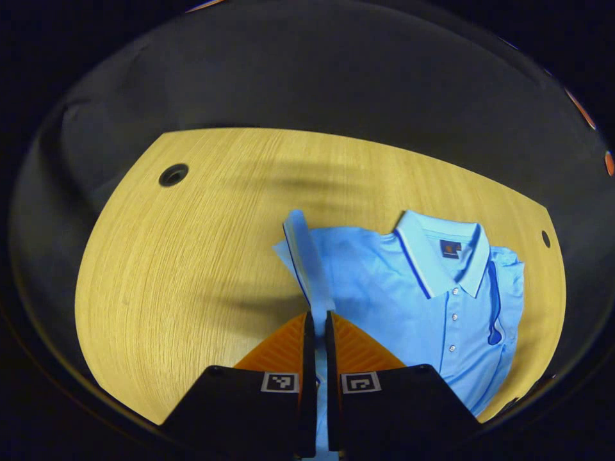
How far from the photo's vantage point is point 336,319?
0.419ft

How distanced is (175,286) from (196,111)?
0.340 m

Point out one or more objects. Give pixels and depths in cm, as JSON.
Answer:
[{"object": "pale wooden table", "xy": [177, 268], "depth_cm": 20.4}, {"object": "light blue polo shirt", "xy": [421, 307], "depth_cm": 19.2}]

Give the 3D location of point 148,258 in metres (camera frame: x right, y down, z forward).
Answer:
(-0.208, 0.039, 0.206)

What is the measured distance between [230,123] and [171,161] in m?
0.136

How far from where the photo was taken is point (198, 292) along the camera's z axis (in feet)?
0.634

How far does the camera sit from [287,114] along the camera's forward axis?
0.949ft

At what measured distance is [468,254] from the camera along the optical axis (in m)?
0.222

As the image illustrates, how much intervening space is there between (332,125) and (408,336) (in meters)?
0.362

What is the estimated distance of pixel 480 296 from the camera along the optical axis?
7.71 inches

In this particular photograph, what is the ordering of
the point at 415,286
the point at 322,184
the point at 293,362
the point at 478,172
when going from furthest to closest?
1. the point at 478,172
2. the point at 322,184
3. the point at 415,286
4. the point at 293,362

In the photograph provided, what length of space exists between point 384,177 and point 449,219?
12.5cm

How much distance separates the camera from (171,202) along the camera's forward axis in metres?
0.249

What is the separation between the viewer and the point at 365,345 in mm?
94

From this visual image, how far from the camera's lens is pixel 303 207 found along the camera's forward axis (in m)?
0.251

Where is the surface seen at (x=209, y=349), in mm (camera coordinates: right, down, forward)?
(-105, 141, 163)

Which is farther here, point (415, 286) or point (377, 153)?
point (377, 153)
